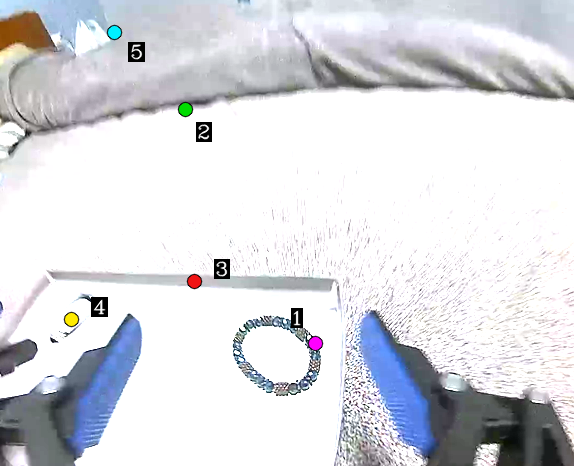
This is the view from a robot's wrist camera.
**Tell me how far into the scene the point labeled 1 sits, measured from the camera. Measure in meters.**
0.208 m

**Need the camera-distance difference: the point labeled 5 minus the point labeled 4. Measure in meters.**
1.556 m

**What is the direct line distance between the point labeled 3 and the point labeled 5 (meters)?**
2.472 m

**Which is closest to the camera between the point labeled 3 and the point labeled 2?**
the point labeled 3

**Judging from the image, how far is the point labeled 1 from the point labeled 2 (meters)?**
0.572 m

